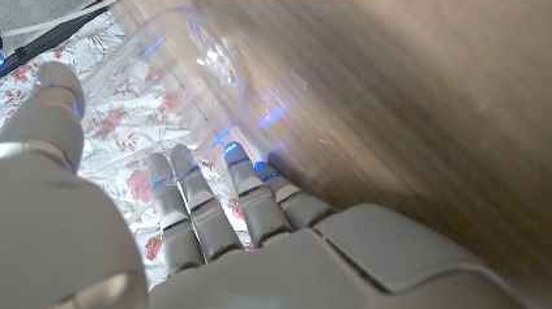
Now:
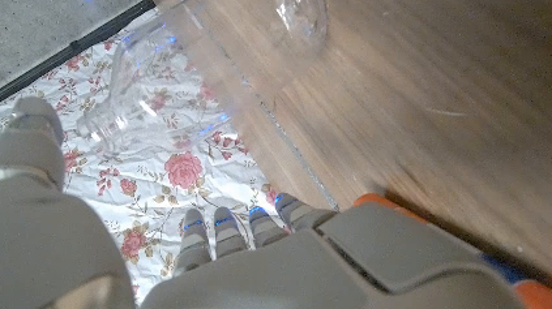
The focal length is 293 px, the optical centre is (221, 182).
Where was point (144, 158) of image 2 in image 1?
[105, 176]
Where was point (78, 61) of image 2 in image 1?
[26, 71]
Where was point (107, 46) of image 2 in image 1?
[57, 54]
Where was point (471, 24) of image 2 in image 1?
[397, 183]
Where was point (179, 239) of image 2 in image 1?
[146, 261]
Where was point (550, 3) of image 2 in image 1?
[464, 207]
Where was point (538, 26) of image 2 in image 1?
[455, 218]
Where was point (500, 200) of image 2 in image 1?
out of view
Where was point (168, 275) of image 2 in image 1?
hidden
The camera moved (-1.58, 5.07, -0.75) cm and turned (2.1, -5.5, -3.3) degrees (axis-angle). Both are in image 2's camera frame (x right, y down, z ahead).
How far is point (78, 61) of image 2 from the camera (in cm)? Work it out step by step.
In image 1: (26, 71)
Lens distortion: small, but non-square pixels can throw off triangulation
Estimated depth ≈ 84.6 cm
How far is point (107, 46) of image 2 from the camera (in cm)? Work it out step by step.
In image 1: (57, 54)
Lens distortion: small, but non-square pixels can throw off triangulation
Estimated depth ≈ 83.6 cm
